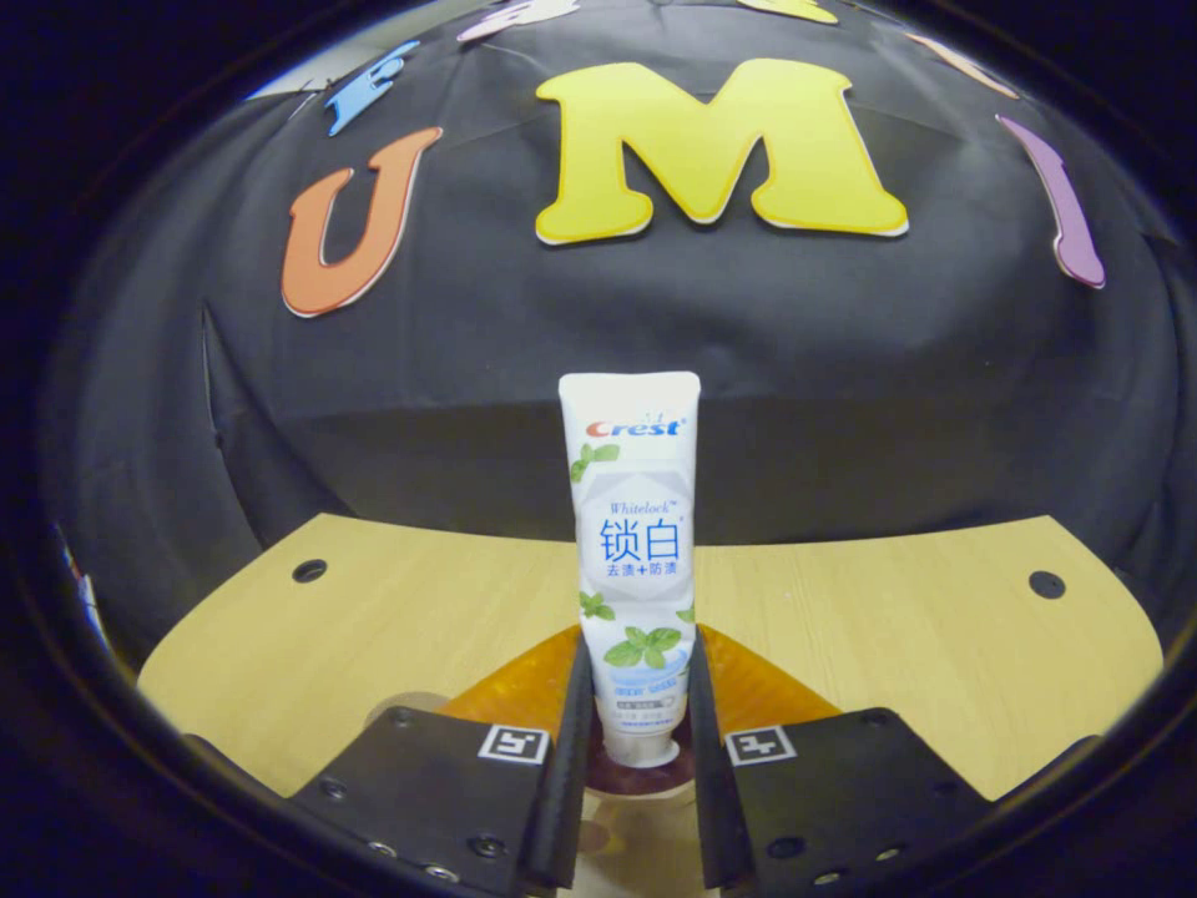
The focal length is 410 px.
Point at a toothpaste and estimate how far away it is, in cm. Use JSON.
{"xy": [636, 549], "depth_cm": 11.4}
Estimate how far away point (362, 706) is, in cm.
21.9
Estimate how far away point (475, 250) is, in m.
0.35
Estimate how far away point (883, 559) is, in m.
0.37
